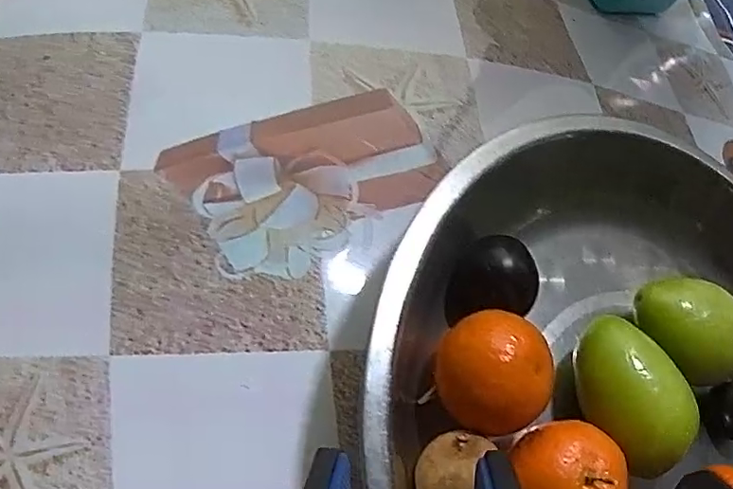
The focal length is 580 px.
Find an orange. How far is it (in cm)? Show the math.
Pixel: (492, 370)
Edge pixels: (494, 310), (494, 435)
Span in pixels = 435 - 310 = 125 px
Actual span ~ 3.6 cm
Depth = focal length * actual span / span in pixels = 580 * 3.6 / 125 = 16.7 cm
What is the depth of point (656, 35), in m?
0.30
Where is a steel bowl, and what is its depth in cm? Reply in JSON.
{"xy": [614, 207], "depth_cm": 22.4}
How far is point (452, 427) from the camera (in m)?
0.18
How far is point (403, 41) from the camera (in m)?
0.22
